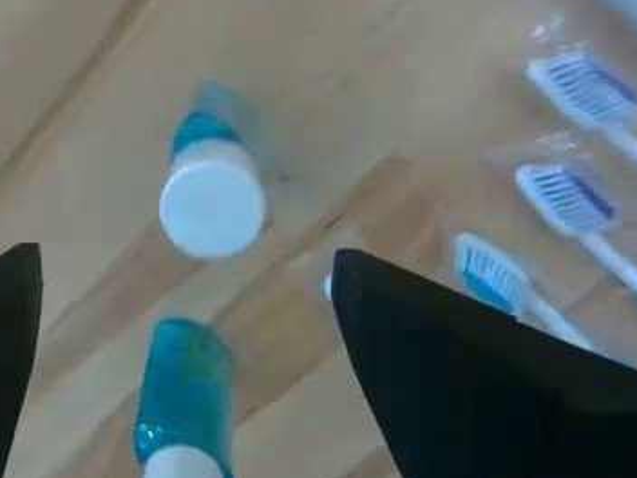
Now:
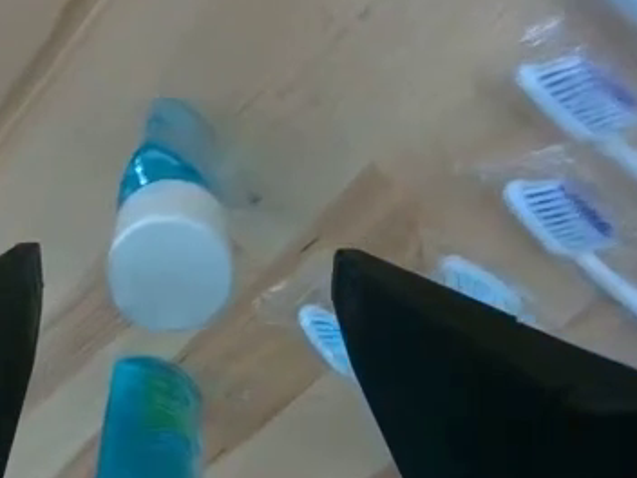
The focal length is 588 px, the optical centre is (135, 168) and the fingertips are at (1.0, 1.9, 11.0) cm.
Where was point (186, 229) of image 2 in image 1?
[230, 173]
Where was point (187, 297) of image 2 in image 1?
[229, 227]
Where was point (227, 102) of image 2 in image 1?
[266, 87]
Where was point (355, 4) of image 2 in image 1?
[381, 5]
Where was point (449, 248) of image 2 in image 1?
[463, 226]
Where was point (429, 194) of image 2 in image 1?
[446, 176]
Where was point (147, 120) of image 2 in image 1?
[195, 96]
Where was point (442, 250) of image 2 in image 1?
[456, 227]
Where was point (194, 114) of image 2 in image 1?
[237, 95]
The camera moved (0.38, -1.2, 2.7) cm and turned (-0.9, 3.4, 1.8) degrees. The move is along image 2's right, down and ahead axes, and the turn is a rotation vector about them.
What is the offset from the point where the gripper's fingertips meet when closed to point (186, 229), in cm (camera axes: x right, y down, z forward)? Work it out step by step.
Same point in image 1: (230, 173)
Lens distortion: small
Without the rotation = (230, 173) rotated by (0.9, -3.4, -1.8) degrees = (194, 161)
Shift in y = 161 − 229 = -68 px
Pixels from centre = 161 − 168 = -7 px
Depth = (focal length × move down − pixels from centre × move ahead) / shift = (588 × (-1.2) − (-7) × 2.7) / (-68) = (-705.6 − (-18.9)) / (-68) = -686.7 / (-68) = 10.1 cm
Right of the camera = (x − centre x) × depth / focal length = (186 − 135) × 10.1 / 588 = 0.9 cm
Down from the camera = (y − centre y) × depth / focal length = (229 − 168) × 10.1 / 588 = 1.0 cm
Offset = (right, down, depth) − fingertips = (0.9, 1.0, 10.1) − (1.0, 1.9, 11.0) = (-0.1, -0.9, -0.9) cm
Is that point where the fingertips would close? maybe
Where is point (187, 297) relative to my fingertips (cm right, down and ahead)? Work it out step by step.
Same point in image 1: (229, 227)
Lens distortion: small
Without the rotation = (229, 227) rotated by (0.9, -3.4, -1.8) degrees = (195, 215)
Shift in y = 215 − 297 = -82 px
Pixels from centre = 215 − 168 = 47 px
Depth = (focal length × move down − pixels from centre × move ahead) / shift = (588 × (-1.2) − 47 × 2.7) / (-82) = (-705.6 − 126.9) / (-82) = -832.5 / (-82) = 10.2 cm
Right of the camera = (x − centre x) × depth / focal length = (187 − 135) × 10.2 / 588 = 0.9 cm
Down from the camera = (y − centre y) × depth / focal length = (297 − 168) × 10.2 / 588 = 2.2 cm
Offset = (right, down, depth) − fingertips = (0.9, 2.2, 10.2) − (1.0, 1.9, 11.0) = (-0.1, 0.3, -0.8) cm
Is that point where the fingertips would close? yes
